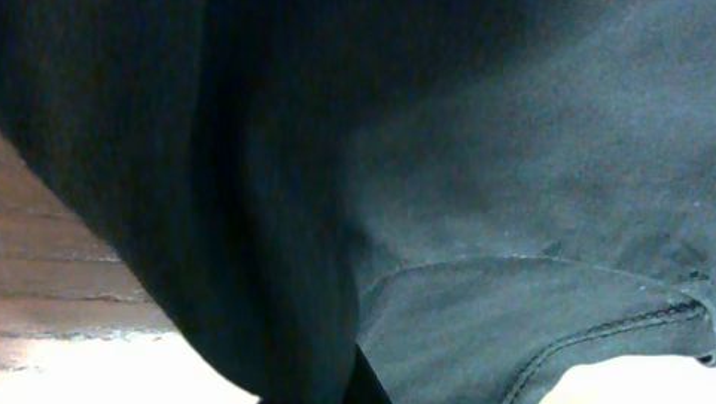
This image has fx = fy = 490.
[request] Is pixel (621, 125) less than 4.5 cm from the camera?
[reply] Nope.
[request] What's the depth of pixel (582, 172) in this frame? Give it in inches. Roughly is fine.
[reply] 4 in.
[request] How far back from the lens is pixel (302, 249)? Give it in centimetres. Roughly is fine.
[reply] 8 cm.
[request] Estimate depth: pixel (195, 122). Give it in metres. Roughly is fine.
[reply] 0.07 m.
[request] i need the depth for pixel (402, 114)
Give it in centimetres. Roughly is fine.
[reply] 8 cm.
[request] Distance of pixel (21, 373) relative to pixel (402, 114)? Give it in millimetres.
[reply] 77 mm.
